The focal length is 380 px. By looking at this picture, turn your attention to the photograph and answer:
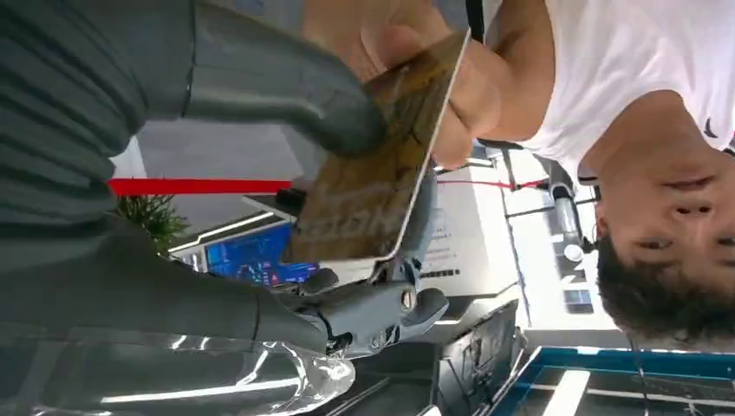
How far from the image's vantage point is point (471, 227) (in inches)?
210.94

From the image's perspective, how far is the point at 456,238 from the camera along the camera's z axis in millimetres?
5470

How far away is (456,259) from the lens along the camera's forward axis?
215.07 inches

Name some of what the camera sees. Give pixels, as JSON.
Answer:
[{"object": "card", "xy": [382, 182]}]

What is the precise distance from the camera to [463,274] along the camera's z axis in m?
5.404
